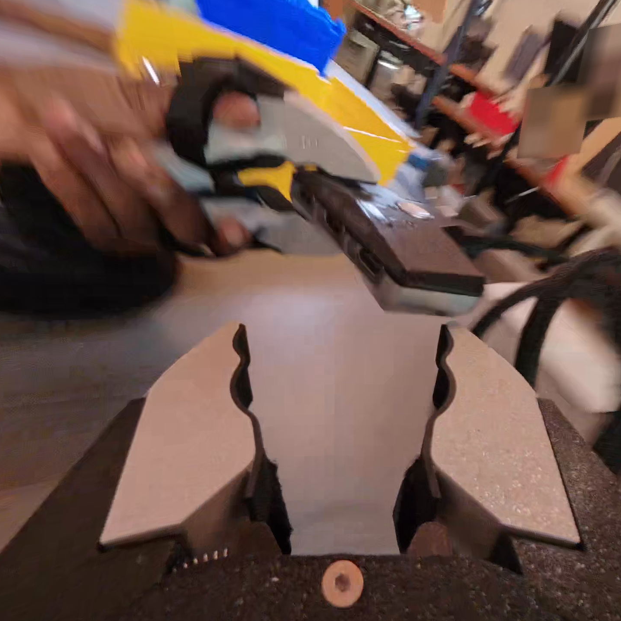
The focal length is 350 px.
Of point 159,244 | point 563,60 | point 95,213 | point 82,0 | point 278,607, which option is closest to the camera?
point 278,607

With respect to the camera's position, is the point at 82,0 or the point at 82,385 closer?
the point at 82,385

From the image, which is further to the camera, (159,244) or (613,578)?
(159,244)

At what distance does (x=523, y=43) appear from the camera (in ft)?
8.26

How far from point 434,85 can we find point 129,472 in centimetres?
109.9

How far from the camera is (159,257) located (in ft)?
0.90

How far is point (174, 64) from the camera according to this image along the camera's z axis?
0.43 m

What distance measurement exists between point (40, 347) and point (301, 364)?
6.17 inches

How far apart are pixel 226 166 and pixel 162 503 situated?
0.15 m

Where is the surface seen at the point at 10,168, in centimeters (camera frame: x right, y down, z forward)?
(-11.1, -5.1, 15.0)

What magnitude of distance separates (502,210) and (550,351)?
5.284 feet

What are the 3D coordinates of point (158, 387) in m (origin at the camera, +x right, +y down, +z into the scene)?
(-0.039, 0.021, 0.094)

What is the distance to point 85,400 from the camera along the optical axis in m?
0.20

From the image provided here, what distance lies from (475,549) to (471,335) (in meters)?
0.07

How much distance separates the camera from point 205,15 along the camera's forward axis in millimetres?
782

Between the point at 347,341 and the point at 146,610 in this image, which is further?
the point at 347,341

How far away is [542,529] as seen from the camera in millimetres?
53

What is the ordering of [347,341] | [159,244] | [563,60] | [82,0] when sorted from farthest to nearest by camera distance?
[563,60], [82,0], [347,341], [159,244]

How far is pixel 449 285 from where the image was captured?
4.33 inches

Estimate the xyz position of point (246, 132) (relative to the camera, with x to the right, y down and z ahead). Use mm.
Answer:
(-26, -76, 165)

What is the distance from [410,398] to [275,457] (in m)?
0.13

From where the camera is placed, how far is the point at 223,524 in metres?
0.07

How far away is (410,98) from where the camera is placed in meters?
2.85
